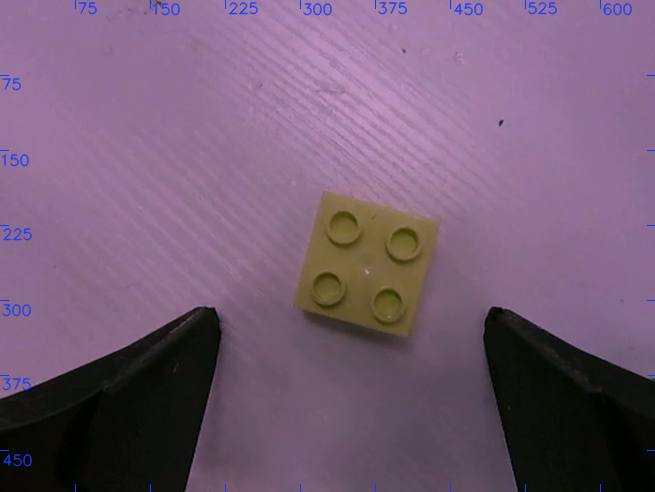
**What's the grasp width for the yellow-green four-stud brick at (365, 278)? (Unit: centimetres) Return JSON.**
{"answer_cm": 3.1}

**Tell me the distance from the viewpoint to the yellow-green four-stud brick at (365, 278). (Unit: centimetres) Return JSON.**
{"answer_cm": 13.3}

